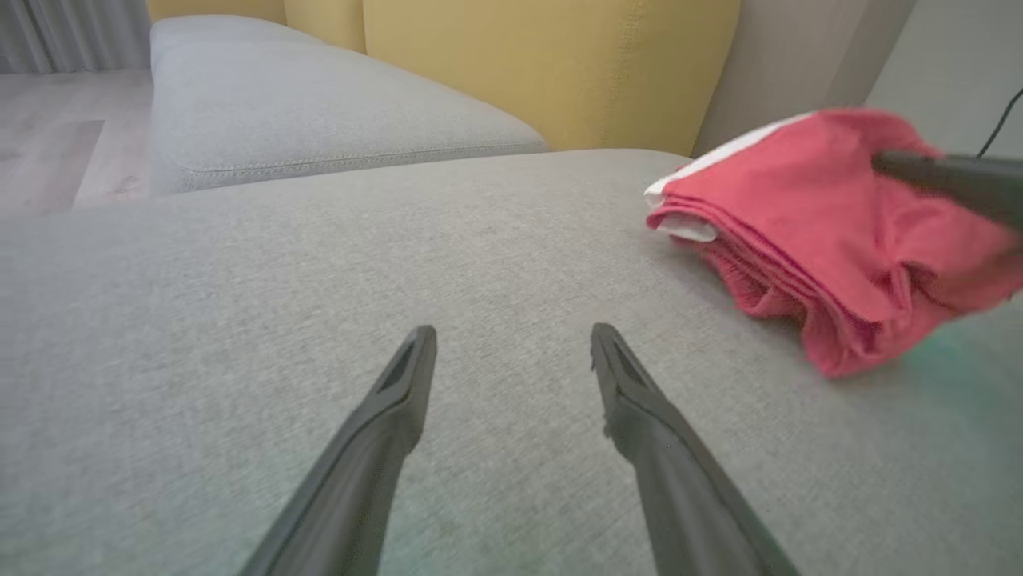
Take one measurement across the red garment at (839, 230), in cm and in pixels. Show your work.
True size: about 14.2 cm
Endpoints: (739, 138), (940, 323)
Apparent size = sqrt((940 - 739)^2 + (323 - 138)^2) = 273 px
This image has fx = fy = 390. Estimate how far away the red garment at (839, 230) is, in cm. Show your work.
Depth = focal length * true size / apparent size = 390 * 14.2 / 273 = 20.3 cm
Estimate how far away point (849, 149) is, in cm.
21.2
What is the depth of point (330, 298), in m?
0.172
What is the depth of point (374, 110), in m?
0.566
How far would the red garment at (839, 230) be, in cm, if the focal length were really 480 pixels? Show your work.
Depth = focal length * true size / apparent size = 480 * 14.2 / 273 = 25.0 cm
